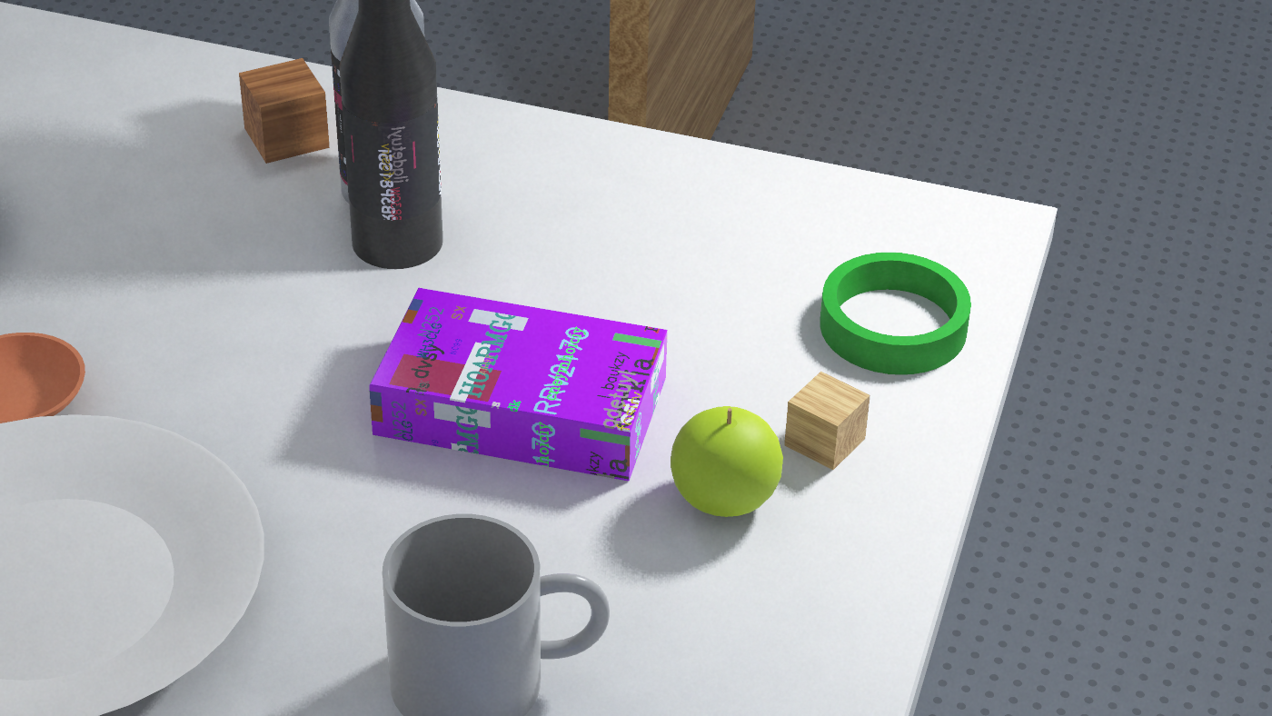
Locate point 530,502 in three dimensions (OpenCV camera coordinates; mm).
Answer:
(-62, 84, 1378)

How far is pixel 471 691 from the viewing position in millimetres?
1218

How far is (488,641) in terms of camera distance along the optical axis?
119.7cm

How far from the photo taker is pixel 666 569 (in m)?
1.339

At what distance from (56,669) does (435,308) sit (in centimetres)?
32.6

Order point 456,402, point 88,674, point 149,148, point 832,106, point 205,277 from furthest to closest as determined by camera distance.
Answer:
point 832,106, point 149,148, point 205,277, point 456,402, point 88,674

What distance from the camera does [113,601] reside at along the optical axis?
1305mm

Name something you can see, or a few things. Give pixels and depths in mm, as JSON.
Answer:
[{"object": "cube", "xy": [284, 110], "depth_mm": 1608}, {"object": "box", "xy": [520, 383], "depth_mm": 1396}]

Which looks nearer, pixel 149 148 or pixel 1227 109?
pixel 149 148

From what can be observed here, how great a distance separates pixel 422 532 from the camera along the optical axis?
4.076 ft

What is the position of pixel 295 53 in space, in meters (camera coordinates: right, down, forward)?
(-0.487, -0.437, 3.393)

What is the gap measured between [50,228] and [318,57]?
1.852 metres

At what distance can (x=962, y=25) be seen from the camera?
3485mm

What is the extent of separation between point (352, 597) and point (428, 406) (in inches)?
5.26

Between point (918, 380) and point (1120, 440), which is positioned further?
point (1120, 440)

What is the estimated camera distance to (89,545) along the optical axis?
133.8 cm

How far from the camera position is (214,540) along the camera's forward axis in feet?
4.366

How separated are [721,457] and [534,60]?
212.3 cm
